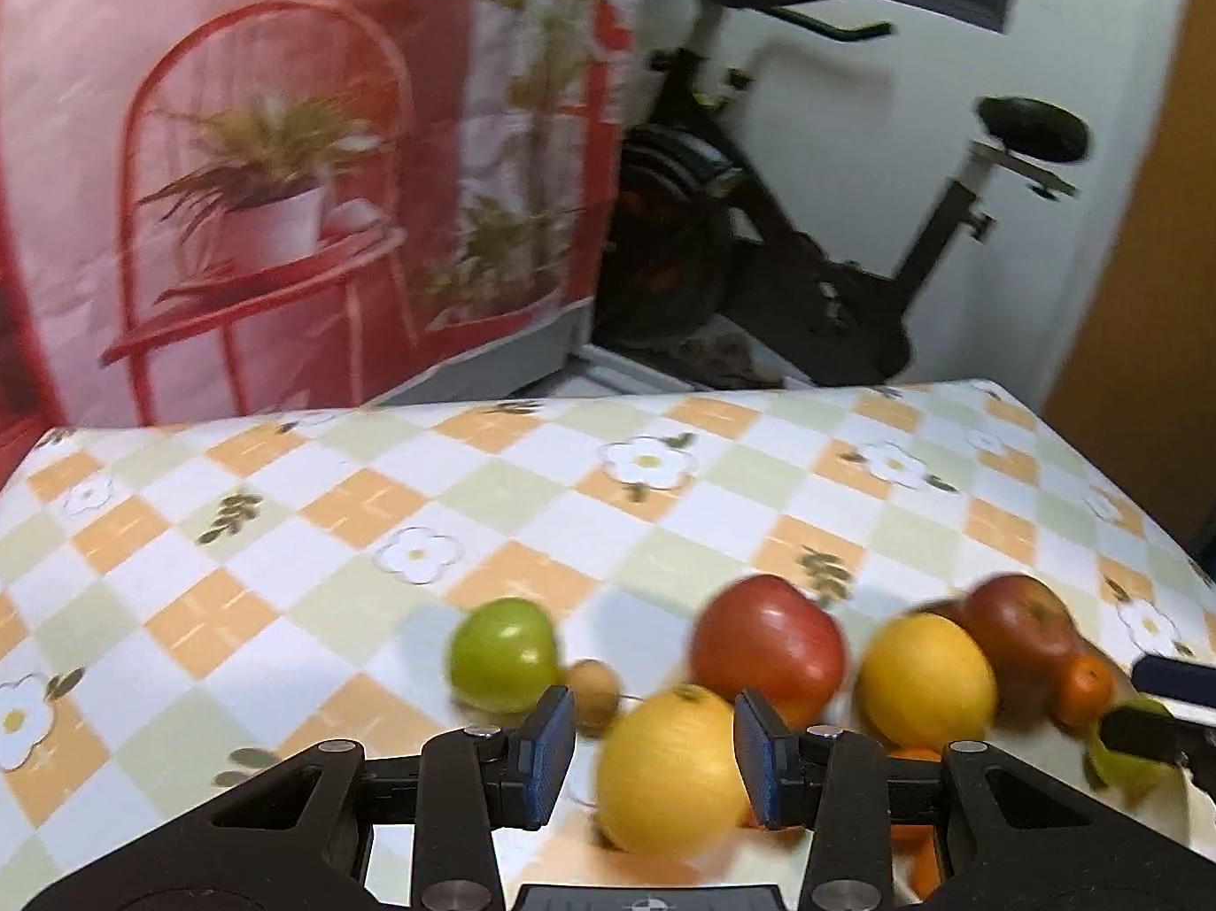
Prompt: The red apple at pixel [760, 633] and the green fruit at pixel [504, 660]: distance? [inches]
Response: Close to 3.8 in.

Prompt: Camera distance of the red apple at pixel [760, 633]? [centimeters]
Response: Its depth is about 24.3 cm.

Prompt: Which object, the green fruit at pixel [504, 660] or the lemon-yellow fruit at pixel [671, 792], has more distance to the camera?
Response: The green fruit, by depth.

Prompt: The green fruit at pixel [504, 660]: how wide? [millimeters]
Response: Somewhere near 43 mm.

